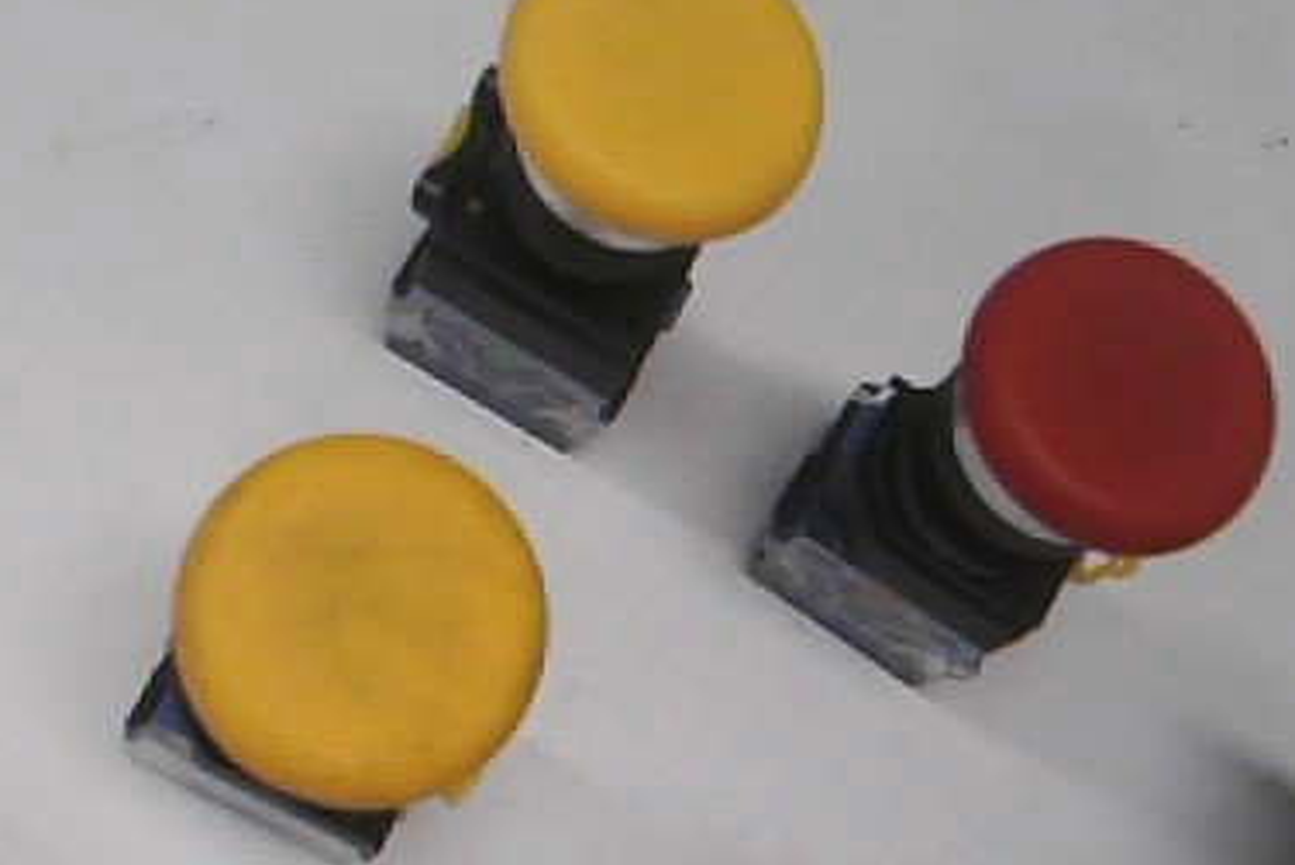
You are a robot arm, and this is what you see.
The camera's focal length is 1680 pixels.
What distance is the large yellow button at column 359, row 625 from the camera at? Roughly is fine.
17 cm
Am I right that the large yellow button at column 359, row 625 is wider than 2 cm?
yes
